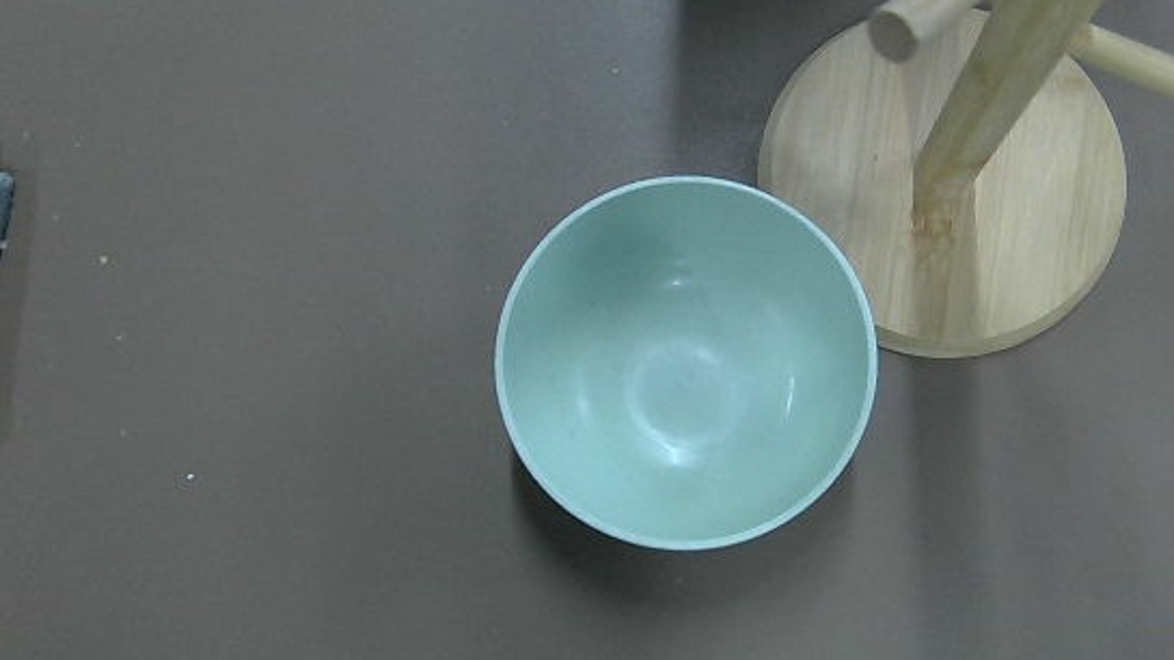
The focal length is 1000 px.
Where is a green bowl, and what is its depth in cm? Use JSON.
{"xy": [687, 350], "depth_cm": 40.0}
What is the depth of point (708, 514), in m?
0.367
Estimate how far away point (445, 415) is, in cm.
40.7
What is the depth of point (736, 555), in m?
0.394
